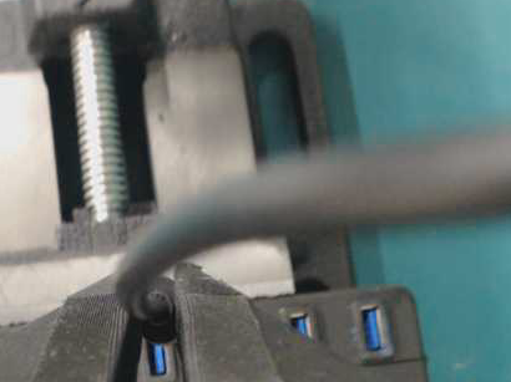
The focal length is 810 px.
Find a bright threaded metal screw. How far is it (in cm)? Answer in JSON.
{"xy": [104, 169], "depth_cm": 24.4}
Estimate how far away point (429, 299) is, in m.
0.289
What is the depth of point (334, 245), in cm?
28.0
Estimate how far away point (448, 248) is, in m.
0.292
